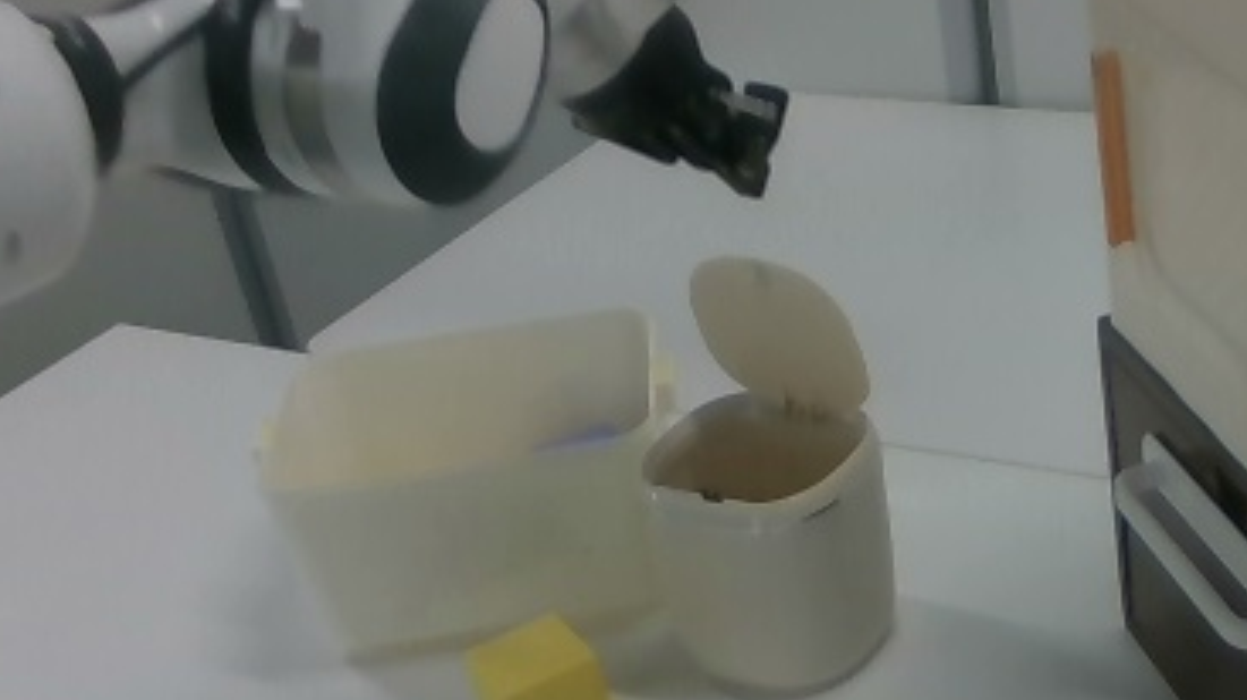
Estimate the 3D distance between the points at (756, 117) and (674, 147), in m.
0.059
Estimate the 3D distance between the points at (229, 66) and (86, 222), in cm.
19.7
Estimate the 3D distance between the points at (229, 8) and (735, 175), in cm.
31.5
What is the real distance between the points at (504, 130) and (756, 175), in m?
0.272
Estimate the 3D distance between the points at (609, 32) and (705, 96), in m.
0.089
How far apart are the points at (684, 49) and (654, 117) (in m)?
0.036
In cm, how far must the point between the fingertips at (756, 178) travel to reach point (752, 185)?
1.6
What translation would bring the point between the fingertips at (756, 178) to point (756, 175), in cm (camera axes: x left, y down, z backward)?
-0.2, 0.3, 2.4
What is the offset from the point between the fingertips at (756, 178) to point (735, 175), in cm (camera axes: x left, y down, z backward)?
0.9, 0.4, 2.9
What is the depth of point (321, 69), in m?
0.834
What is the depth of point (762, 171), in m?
1.123
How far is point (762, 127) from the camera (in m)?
1.034
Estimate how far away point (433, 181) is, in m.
0.852
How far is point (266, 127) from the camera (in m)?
0.855
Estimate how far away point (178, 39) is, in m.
0.863
